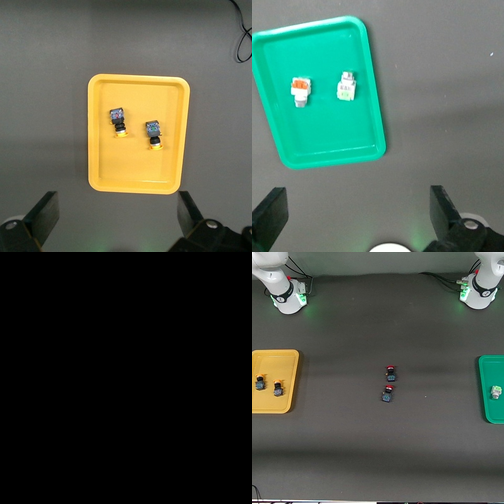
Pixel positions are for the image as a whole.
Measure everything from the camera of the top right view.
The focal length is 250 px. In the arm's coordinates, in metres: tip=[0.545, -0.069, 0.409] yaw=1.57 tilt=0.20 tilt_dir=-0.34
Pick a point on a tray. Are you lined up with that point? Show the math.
Tray: pixel (329, 127)
Where the gripper would land: (382, 87)
Offset right in the picture ~ -0.130 m
Offset up in the picture ~ -0.099 m
Picture right, in the arm's axes = (cos(yaw), sin(yaw)) = (cos(1.57), sin(1.57)) = (0.001, 1.000)
Picture up, in the arm's axes = (-sin(yaw), cos(yaw)) = (-1.000, 0.001)
Move = offset right * picture right + offset up * picture up = -0.130 * (0.001, 1.000) + (-0.099) * (-1.000, 0.001) = (0.099, -0.130) m
Target = tip + move = (0.545, -0.069) + (0.099, -0.130) = (0.644, -0.199) m
Distance to move = sqrt(0.099**2 + (-0.130)**2) = 0.163 m
Lined up (within 0.02 m)? 0.163 >= 0.02, so no
